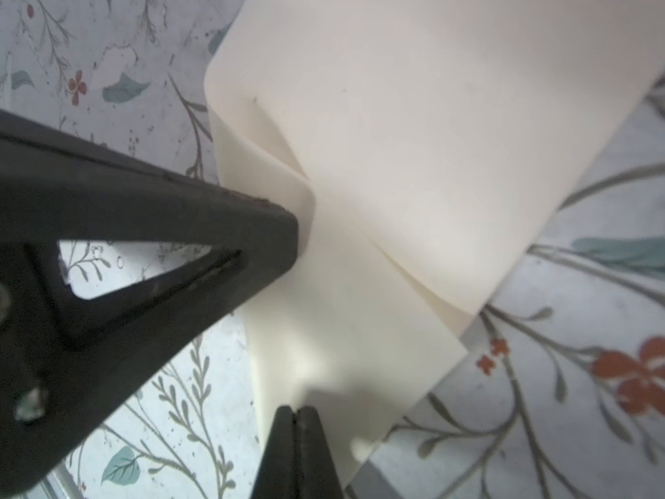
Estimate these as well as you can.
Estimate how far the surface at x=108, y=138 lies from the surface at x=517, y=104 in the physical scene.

14.9 cm.

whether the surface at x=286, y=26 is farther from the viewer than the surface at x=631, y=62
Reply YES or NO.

YES.

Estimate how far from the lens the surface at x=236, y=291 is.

8.2 cm.

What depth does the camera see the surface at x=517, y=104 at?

7.3 cm.

